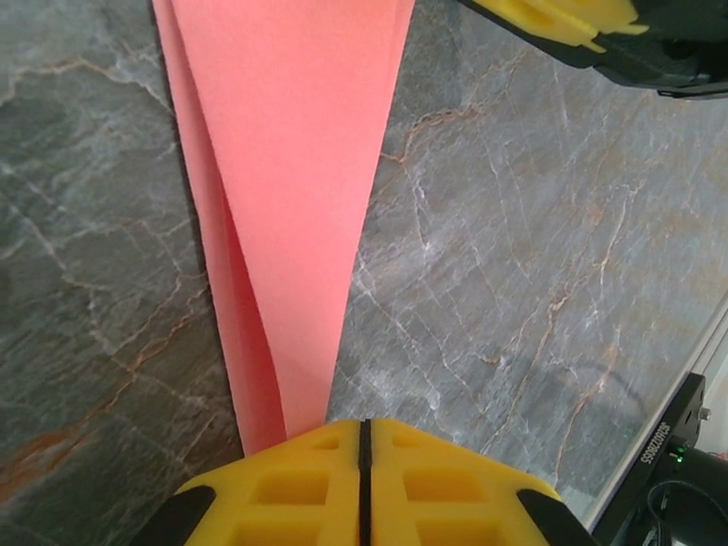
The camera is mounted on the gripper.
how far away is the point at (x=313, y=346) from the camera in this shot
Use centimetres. approximately 9.1 centimetres
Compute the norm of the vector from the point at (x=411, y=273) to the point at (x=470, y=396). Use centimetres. approximately 5.3 centimetres
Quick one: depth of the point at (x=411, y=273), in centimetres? approximately 11.2 centimetres
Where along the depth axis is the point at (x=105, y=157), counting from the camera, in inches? approximately 2.5 inches
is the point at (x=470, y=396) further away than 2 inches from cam yes
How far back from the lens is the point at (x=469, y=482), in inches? approximately 2.7 inches
